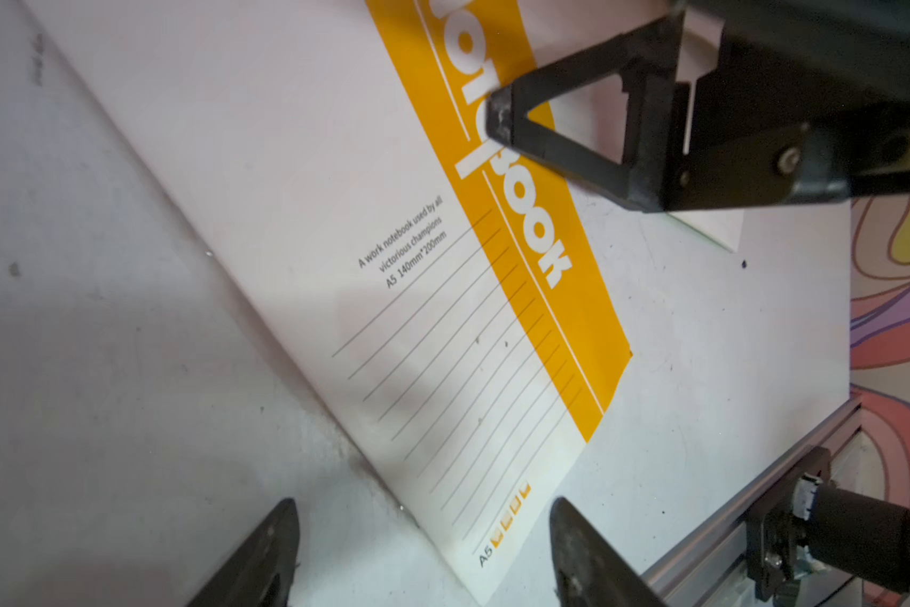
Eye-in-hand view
**Question:** Is the gripper lined up with the white-and-yellow notebook at <433, 312> to within 2cm?
**Answer:** no

**Question:** What's the approach-axis offset to the white-and-yellow notebook at <433, 312> from the fingertips?
**Answer:** approximately 5.3cm

